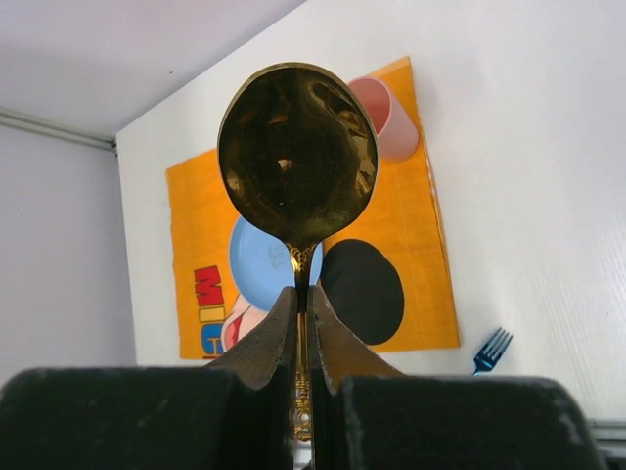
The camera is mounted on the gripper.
the spot at <287, 215> vs the spot at <406, 69>, which is further away
A. the spot at <287, 215>
B. the spot at <406, 69>
B
Measure the spot at <406, 69> to the spot at <415, 239>, straight line.
A. 47 cm
B. 25 cm
B
Distance between the spot at <61, 361> and the spot at <287, 215> please
A. 175 cm
B. 93 cm
B
Where along the depth axis is the spot at <208, 352>, counting from the camera?
A. 75 cm
B. 47 cm
A
Distance of the spot at <61, 361> from the lens?
A. 165 cm
B. 83 cm
C. 117 cm
B
The spot at <200, 123> — depth?
A. 48 cm
B. 81 cm
B
